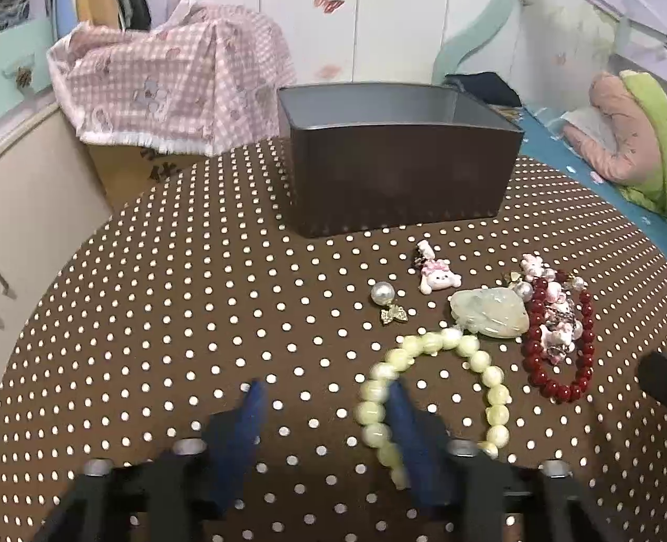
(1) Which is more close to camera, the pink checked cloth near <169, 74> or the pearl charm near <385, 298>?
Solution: The pearl charm
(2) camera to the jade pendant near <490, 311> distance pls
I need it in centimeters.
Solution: Around 14.3 cm
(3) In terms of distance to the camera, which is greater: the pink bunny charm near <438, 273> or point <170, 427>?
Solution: The pink bunny charm near <438, 273>
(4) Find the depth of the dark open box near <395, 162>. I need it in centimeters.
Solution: Around 16.6 cm
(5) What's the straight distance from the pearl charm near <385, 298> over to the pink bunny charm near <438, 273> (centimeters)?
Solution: Around 3.5 cm
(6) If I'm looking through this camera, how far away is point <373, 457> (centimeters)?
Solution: Around 10.7 cm
